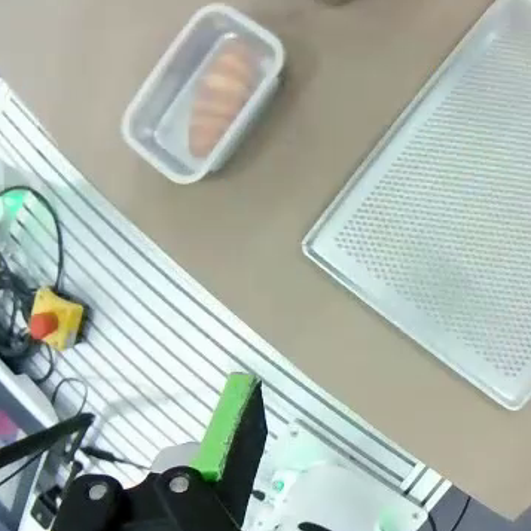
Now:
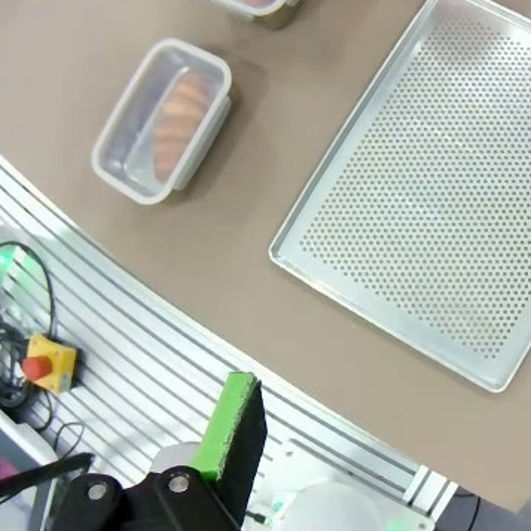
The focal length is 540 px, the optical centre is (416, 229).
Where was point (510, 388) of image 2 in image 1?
[527, 407]
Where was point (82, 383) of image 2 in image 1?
[87, 339]
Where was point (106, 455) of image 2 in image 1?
[106, 415]
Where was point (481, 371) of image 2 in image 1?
[500, 387]
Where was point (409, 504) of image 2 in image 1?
[405, 494]
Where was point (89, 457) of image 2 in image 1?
[89, 417]
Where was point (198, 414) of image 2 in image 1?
[206, 385]
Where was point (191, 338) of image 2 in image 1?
[205, 308]
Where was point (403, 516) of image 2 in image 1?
[399, 504]
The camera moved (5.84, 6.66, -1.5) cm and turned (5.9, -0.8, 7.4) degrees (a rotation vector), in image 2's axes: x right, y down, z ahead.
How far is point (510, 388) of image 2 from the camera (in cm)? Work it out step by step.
Match in image 1: (527, 407)
Lens distortion: too large to triangulate
Depth ≈ 57.5 cm
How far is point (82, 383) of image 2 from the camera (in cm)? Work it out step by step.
Match in image 1: (87, 339)
Lens distortion: too large to triangulate
Depth ≈ 73.8 cm
